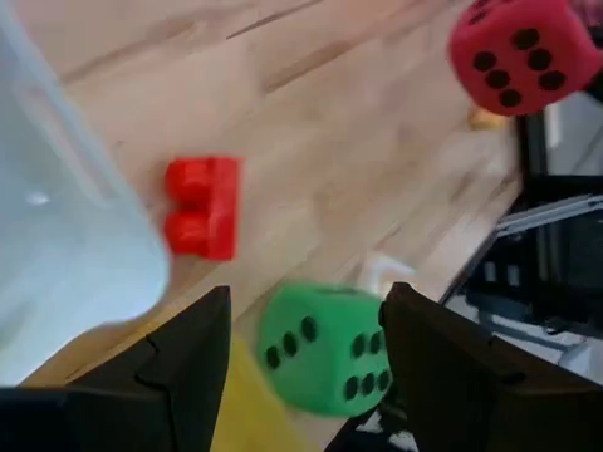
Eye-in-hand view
[request] Which lies at the greater depth: pixel <256, 406> or pixel <425, 278>?
[reply] Pixel <425, 278>
[request] Who is nearer to the camera, pixel <251, 290> or pixel <385, 259>?
[reply] Pixel <251, 290>
[request] Pixel <363, 84> — depth in mm?
[reply] Around 368 millimeters
